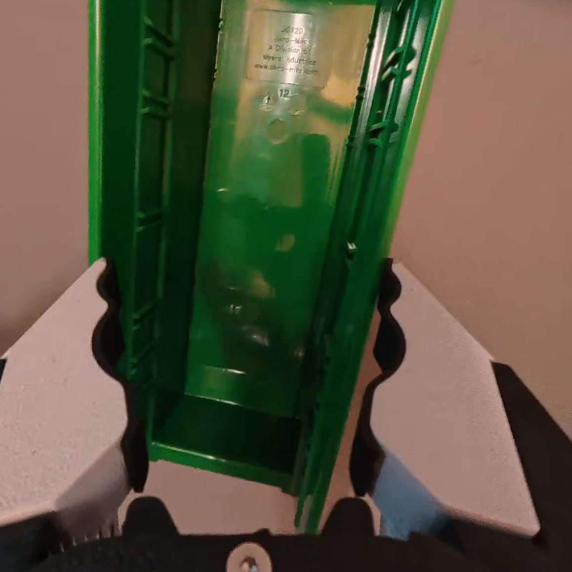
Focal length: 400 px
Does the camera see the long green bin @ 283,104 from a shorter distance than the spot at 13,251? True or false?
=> True.
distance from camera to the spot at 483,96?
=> ~9.2 inches.
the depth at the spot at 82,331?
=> ~3.5 inches.
